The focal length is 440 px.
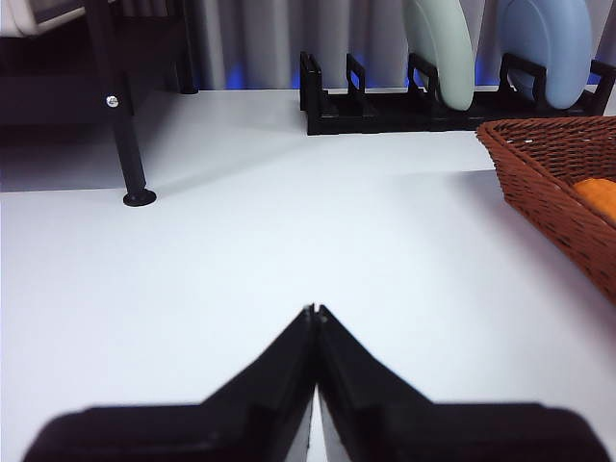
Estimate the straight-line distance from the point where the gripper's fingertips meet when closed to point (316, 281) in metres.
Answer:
0.180

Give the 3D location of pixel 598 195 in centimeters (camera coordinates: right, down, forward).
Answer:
(20.5, -2.6, 31.8)

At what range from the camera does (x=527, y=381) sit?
0.244 m

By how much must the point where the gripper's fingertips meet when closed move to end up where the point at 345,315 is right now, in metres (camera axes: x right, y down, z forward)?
(0.019, 0.027, 0.152)

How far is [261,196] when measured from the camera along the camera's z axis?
41.8 cm

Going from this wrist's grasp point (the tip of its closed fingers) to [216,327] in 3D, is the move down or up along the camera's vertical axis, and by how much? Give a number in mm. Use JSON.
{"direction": "down", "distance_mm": 33}

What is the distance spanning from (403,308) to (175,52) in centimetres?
46.4

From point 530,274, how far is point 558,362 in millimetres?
83

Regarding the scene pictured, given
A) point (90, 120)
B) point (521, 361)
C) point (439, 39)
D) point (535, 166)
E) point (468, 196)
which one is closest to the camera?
point (521, 361)

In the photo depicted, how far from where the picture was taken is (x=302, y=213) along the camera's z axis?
393 mm

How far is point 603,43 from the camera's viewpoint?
832 mm

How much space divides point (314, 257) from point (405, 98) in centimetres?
38.5

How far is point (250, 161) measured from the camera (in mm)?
488

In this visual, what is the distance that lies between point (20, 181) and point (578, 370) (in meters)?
0.494

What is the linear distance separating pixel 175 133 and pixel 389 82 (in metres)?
0.405

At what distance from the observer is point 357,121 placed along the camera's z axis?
562mm

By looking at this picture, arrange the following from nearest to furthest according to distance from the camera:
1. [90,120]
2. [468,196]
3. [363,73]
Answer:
1. [90,120]
2. [468,196]
3. [363,73]

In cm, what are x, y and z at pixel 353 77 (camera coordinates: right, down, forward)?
(6.2, -25.2, 71.4)

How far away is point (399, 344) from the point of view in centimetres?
26.5

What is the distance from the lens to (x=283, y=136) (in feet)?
1.822

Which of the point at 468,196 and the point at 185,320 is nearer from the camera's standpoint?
the point at 185,320

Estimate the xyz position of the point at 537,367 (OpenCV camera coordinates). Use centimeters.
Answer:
(12.8, 7.8, 25.2)

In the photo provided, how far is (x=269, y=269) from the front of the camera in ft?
1.056

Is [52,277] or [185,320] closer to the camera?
[185,320]

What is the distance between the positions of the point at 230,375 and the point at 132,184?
224 mm

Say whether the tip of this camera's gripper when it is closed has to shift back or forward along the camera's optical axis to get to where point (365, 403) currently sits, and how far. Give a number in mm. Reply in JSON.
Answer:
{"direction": "back", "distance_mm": 57}

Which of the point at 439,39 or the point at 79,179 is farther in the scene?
the point at 439,39
